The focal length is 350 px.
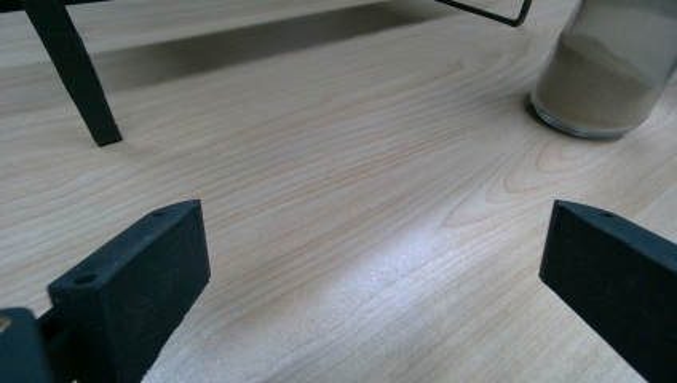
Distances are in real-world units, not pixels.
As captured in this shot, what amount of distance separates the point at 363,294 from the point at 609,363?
0.08 m

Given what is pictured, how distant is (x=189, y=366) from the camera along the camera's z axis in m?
0.10

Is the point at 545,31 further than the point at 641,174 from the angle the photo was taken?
Yes

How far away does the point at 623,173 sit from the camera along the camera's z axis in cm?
17.4

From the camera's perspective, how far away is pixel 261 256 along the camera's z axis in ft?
0.43

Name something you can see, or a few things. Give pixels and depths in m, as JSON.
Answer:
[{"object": "jar", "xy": [604, 72], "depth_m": 0.176}]

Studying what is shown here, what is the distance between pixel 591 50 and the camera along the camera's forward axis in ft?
0.57

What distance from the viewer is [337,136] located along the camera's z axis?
0.617ft

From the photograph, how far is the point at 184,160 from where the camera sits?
16.7 centimetres

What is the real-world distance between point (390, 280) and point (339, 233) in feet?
0.09

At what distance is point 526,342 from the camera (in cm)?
11.0

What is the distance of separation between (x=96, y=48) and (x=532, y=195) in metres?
0.30

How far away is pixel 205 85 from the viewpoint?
219 mm

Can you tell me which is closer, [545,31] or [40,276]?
[40,276]

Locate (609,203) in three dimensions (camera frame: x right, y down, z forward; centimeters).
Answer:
(12.5, 0.5, 15.8)

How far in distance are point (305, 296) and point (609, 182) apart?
0.516 feet

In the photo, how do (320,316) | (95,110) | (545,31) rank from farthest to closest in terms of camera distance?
1. (545,31)
2. (95,110)
3. (320,316)

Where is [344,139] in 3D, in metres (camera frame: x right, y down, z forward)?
(0.003, -0.028, 0.187)
